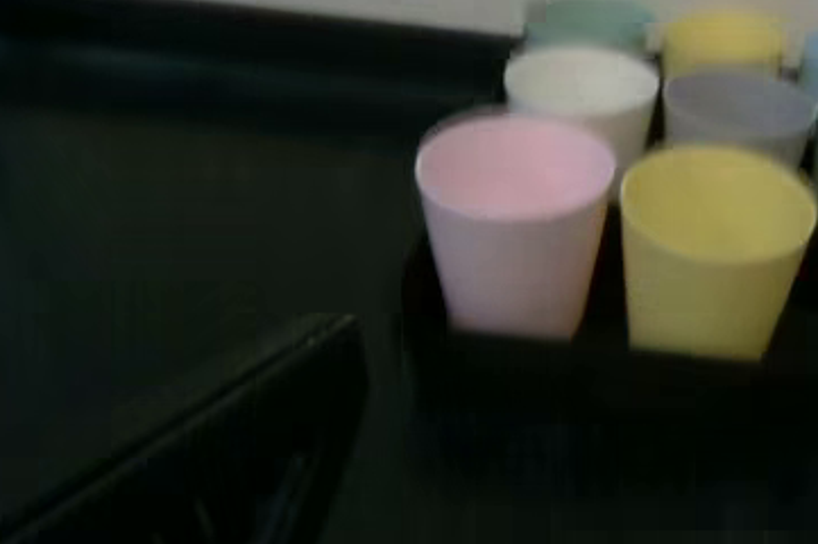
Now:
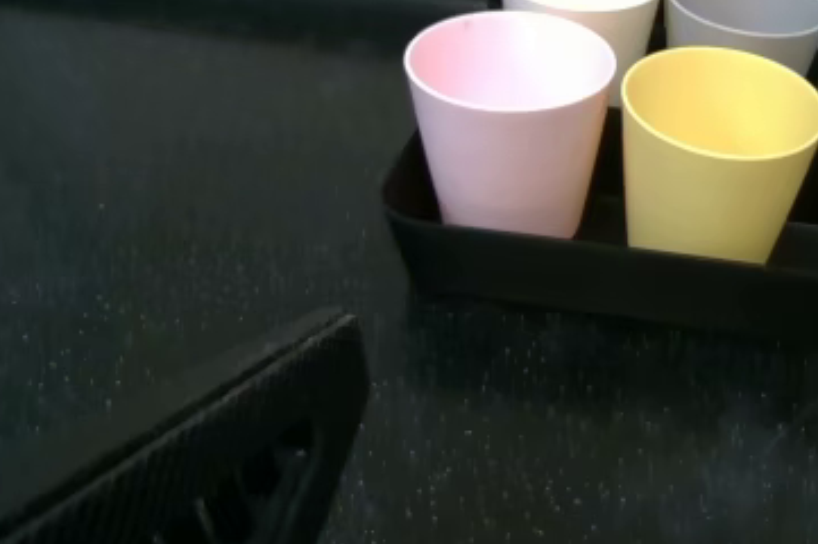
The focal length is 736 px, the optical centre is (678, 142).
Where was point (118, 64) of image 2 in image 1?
[138, 168]
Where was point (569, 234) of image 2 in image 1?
[571, 333]
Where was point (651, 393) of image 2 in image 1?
[652, 493]
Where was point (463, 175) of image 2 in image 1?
[469, 280]
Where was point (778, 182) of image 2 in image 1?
[770, 282]
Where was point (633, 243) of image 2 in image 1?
[633, 344]
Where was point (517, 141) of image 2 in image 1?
[521, 248]
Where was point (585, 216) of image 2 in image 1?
[587, 314]
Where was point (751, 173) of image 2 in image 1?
[743, 275]
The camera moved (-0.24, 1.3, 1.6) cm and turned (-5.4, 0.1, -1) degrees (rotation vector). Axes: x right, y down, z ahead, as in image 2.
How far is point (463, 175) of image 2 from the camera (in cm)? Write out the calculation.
In image 1: (469, 280)
Lens distortion: small
Without the rotation = (469, 280) rotated by (5.4, -0.1, 1) degrees = (469, 206)
Shift in y = 206 - 175 = 31 px
Pixels from centre = 206 - 142 = 64 px
Depth = (focal length * move down - pixels from centre * move ahead) / shift = (736 * 1.3 - 64 * 1.6) / 31 = (956.8 - 102.4) / 31 = 854.4 / 31 = 27.6 cm
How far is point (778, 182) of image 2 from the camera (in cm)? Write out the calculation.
In image 1: (770, 282)
Lens distortion: small
Without the rotation = (770, 282) rotated by (5.4, -0.1, 1) degrees = (766, 213)
Shift in y = 213 - 182 = 31 px
Pixels from centre = 213 - 142 = 71 px
Depth = (focal length * move down - pixels from centre * move ahead) / shift = (736 * 1.3 - 71 * 1.6) / 31 = (956.8 - 113.6) / 31 = 843.2 / 31 = 27.2 cm
